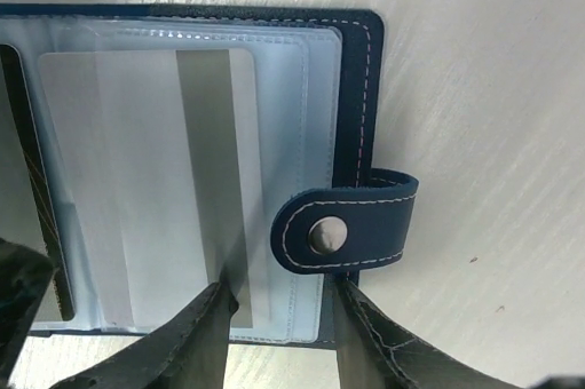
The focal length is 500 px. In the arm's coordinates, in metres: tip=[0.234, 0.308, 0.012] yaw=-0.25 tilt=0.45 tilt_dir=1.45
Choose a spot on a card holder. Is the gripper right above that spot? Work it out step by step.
Card holder: at (123, 62)
Spot straight below the gripper: (279, 282)
Offset right in the picture: about -0.039 m
Offset up in the picture: about 0.065 m
Picture right, in the arm's axes = (cos(yaw), sin(yaw)) = (cos(-0.25), sin(-0.25)) = (0.969, -0.247)
Picture up, in the arm's axes = (-sin(yaw), cos(yaw)) = (0.247, 0.969)
Move = offset right * picture right + offset up * picture up = -0.039 * (0.969, -0.247) + 0.065 * (0.247, 0.969) = (-0.022, 0.073) m
Target = tip + move = (0.234, 0.308) + (-0.022, 0.073) = (0.212, 0.381) m
Distance to move = sqrt((-0.022)^2 + 0.073^2) = 0.076 m
Lined up (within 0.02 m)? 0.076 >= 0.02, so no
